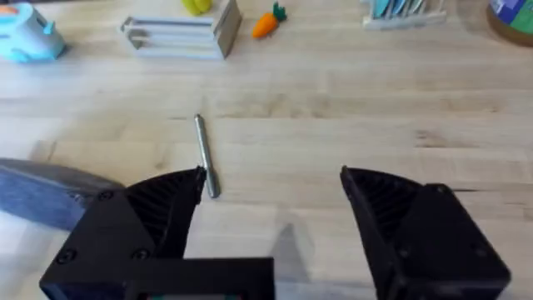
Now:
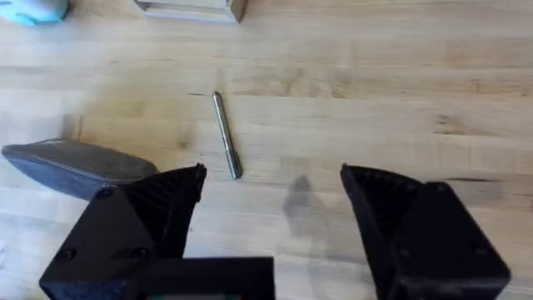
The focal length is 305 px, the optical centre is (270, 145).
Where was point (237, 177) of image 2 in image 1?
[216, 196]
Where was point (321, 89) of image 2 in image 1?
[302, 111]
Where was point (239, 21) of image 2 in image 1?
[225, 57]
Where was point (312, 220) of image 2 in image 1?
[296, 240]
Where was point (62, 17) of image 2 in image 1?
[57, 56]
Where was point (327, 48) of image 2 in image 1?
[307, 77]
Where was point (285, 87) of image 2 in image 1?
[267, 110]
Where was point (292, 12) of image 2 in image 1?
[275, 50]
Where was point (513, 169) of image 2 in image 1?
[498, 178]
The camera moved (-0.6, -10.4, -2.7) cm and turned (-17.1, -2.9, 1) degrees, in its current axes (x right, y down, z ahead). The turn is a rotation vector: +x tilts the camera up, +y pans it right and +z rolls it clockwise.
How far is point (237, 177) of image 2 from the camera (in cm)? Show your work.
Match in image 1: (216, 196)
Lens distortion: small
With the camera's turn undone = (216, 196) rotated by (17.1, 2.9, -1) degrees = (232, 105)
Disparity in y = 105 - 177 = -72 px
Pixels from centre = 105 - 145 = -40 px
Depth = (focal length * move down - pixels from centre * move ahead) / disparity = (305 * (-10.4) - (-40) * (-2.7)) / (-72) = (-3172 - 108) / (-72) = -3280 / (-72) = 45.6 cm
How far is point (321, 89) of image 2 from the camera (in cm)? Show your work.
Match in image 1: (302, 111)
Lens distortion: small
With the camera's turn undone = (302, 111) rotated by (17.1, 2.9, -1) degrees = (320, 11)
Disparity in y = 11 - 89 = -78 px
Pixels from centre = 11 - 145 = -134 px
Depth = (focal length * move down - pixels from centre * move ahead) / disparity = (305 * (-10.4) - (-134) * (-2.7)) / (-78) = (-3172 - 361.8) / (-78) = -3533.8 / (-78) = 45.3 cm
